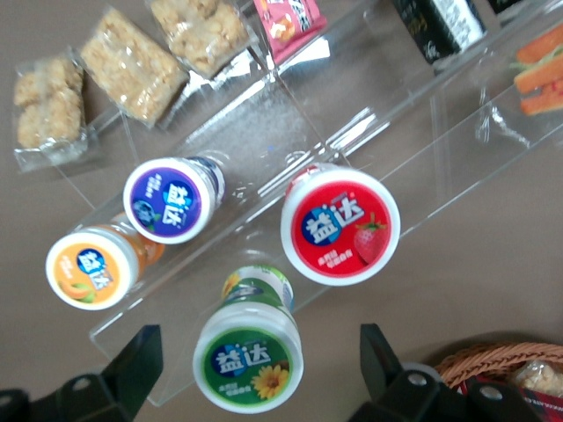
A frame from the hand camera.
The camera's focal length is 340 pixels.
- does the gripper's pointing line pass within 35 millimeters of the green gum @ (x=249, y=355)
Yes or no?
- Yes.
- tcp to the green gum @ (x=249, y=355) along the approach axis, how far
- 8 millimeters.
